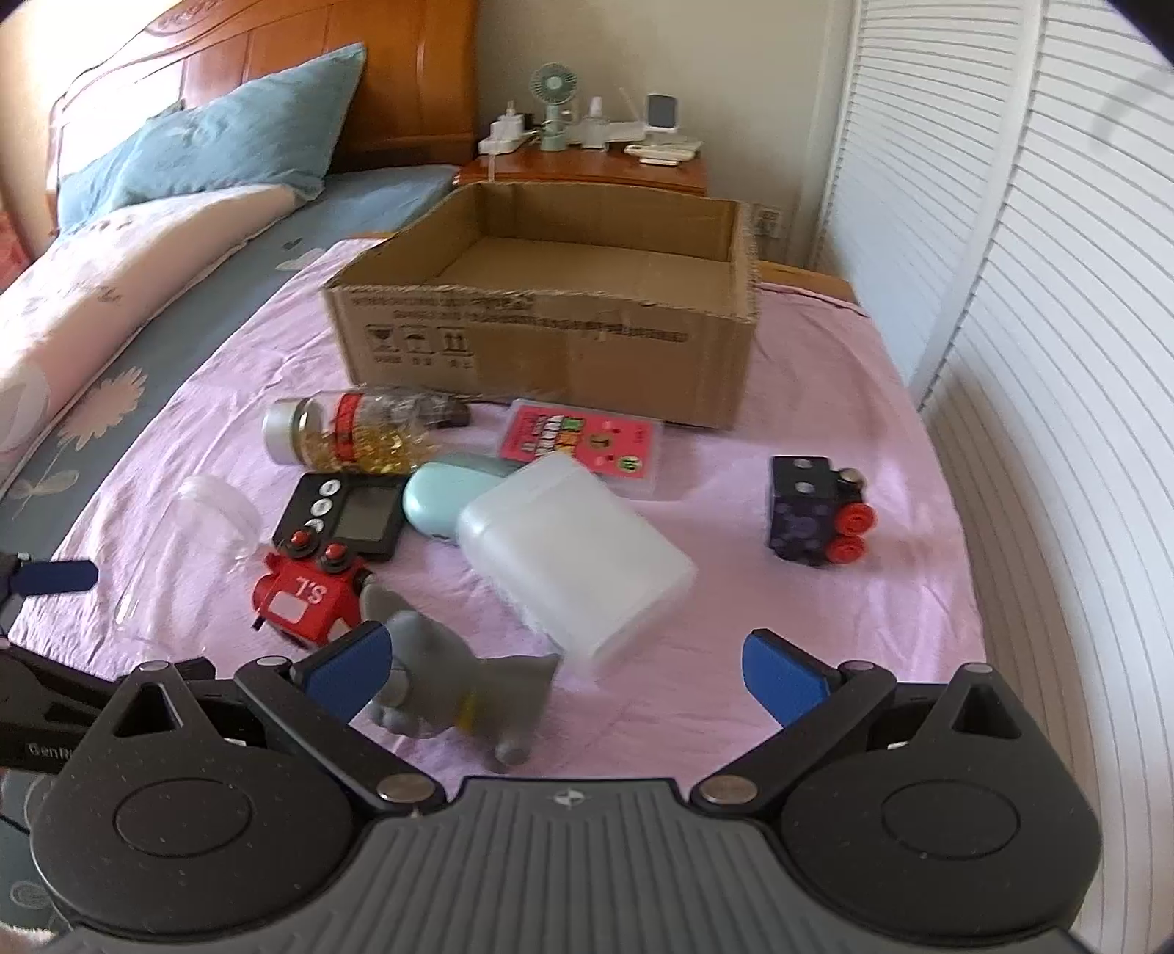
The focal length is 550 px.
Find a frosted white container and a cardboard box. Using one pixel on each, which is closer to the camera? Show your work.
Frosted white container: at (569, 551), depth ≈ 21.0 cm
Cardboard box: at (605, 260), depth ≈ 44.7 cm
Depths: 21.0 < 44.7
Answer: frosted white container
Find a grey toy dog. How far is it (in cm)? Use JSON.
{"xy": [438, 687], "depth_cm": 16.8}
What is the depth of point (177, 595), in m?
0.24
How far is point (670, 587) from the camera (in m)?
0.20
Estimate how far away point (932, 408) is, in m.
0.59
